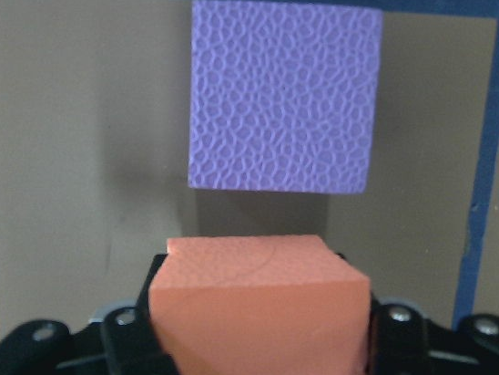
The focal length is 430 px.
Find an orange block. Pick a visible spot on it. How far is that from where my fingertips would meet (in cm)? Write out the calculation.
Where the fingertips would meet: at (250, 275), depth ≈ 15.9 cm
Orange block: at (255, 314), depth ≈ 12.9 cm
Forward = object depth − fingertip depth = 12.9 − 15.9 = -3.0 cm
Right of the fingertips ≈ -0.1 cm
Down from the fingertips ≈ 0.4 cm
Distance = √(forward² + right² + down²) = √((-3.0)² + (-0.1)² + 0.4²) = 3.0 cm
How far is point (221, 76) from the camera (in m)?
0.131
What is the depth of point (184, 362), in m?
0.127
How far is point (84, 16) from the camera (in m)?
0.188
